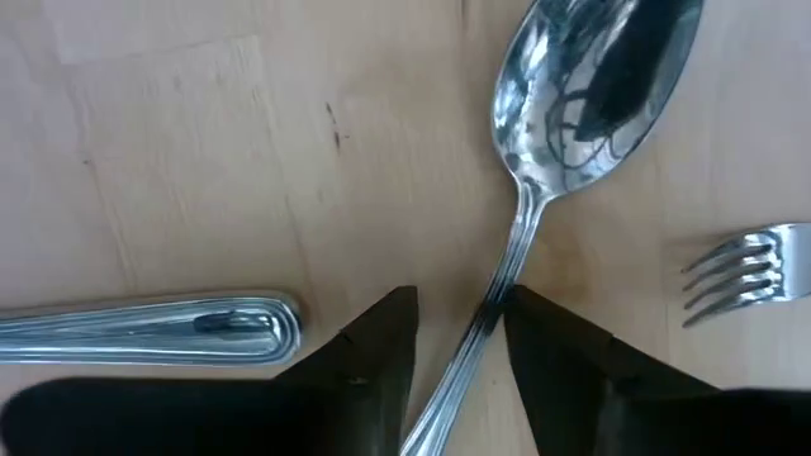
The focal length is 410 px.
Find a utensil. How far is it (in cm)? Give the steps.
Location: (753, 271)
Opposite edges: (736, 235), (754, 304)
Span in pixels = sqrt((754 - 736)**2 + (304 - 235)**2) = 71 px
True span ~ 2.0 cm
Depth = focal length * true span / span in pixels = 410 * 2.0 / 71 = 11.5 cm
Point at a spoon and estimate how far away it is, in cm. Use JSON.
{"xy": [592, 65], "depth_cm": 9.2}
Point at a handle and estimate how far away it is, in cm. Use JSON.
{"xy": [428, 422], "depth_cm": 11.0}
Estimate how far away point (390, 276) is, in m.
0.106
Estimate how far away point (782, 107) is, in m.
0.105
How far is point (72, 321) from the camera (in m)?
0.101
